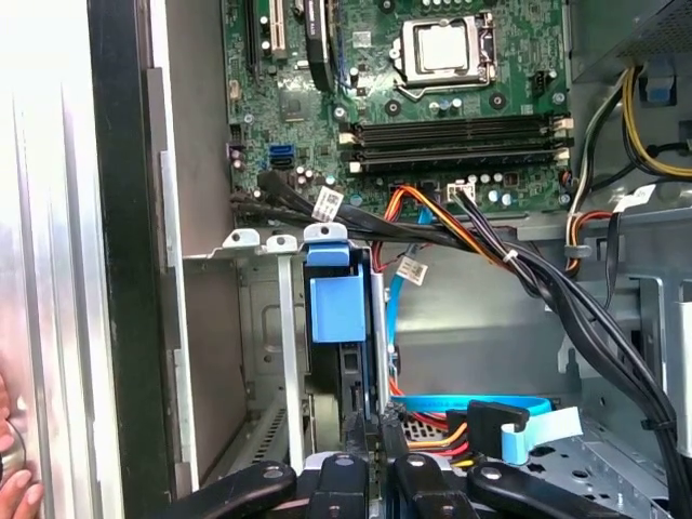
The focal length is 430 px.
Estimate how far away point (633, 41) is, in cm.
25.5
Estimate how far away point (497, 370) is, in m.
0.330
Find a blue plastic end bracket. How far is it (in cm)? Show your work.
Location: (337, 297)
Edges: (336, 277), (339, 342)
Apparent size = √((339 - 336)² + (342 - 277)²) = 65 px
Actual size ≈ 2.6 cm
Depth = focal length × actual size / apparent size = 430 × 2.6 / 65 = 17.2 cm
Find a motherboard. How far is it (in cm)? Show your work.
Location: (359, 97)
Edges: (228, 107), (567, 107)
Apparent size = 567 - 228 = 339 px
Actual size ≈ 24.6 cm
Depth = focal length × actual size / apparent size = 430 × 24.6 / 339 = 31.2 cm
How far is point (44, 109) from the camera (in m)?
0.336
